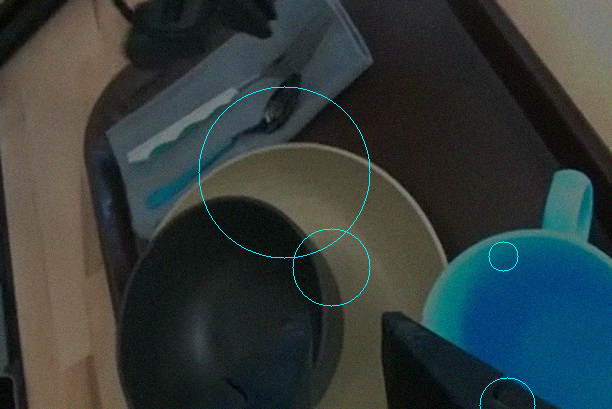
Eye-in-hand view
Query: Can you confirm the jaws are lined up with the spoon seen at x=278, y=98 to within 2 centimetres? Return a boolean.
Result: False
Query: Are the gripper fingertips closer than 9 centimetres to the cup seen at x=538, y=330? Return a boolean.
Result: False
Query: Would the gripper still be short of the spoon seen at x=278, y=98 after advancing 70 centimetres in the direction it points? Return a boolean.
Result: False
